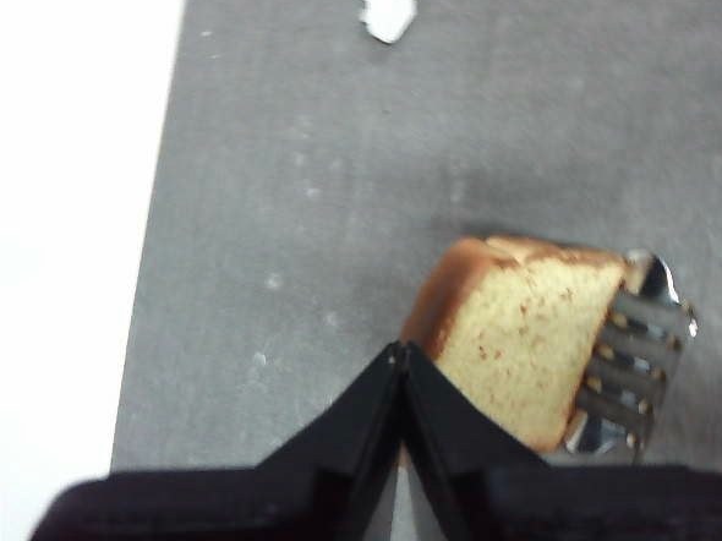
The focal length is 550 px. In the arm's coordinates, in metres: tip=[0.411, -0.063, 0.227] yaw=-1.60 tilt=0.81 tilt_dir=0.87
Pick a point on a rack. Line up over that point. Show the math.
Rack: pixel (624, 371)
Going straight down, the gripper lands at: (654, 331)
Offset right in the picture ≈ -0.015 m
Offset up in the picture ≈ -0.021 m
Picture right, in the arm's axes = (cos(yaw), sin(yaw)) = (cos(-1.60), sin(-1.60)) = (-0.029, -1.000)
Picture up, in the arm's axes = (-sin(yaw), cos(yaw)) = (1.000, -0.029)
Move = offset right * picture right + offset up * picture up = -0.015 * (-0.029, -1.000) + (-0.021) * (1.000, -0.029) = (-0.021, 0.016) m
Goal = tip + move = (0.411, -0.063) + (-0.021, 0.016) = (0.390, -0.047) m
Distance to move = sqrt((-0.021)^2 + 0.016^2) = 0.026 m
Already lined up (within 0.02 m)? 0.026 >= 0.02, so no
